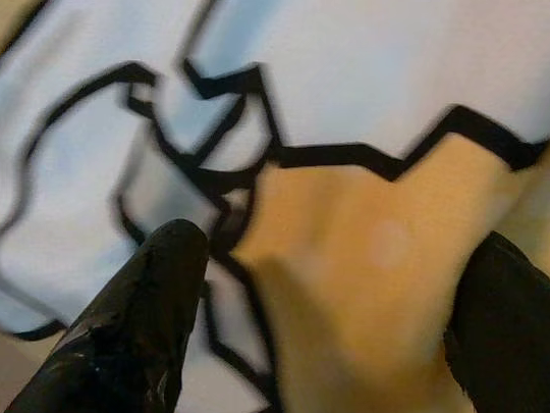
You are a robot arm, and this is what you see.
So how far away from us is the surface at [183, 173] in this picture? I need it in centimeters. The surface at [183, 173] sits about 12.2 cm away.
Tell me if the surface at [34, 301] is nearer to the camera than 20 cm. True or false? true
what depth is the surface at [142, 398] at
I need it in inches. Roughly 2.4 in from the viewpoint.
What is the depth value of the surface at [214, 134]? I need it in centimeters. Around 11.9 cm.
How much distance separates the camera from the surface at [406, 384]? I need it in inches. About 3.6 in.
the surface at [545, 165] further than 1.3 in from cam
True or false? true
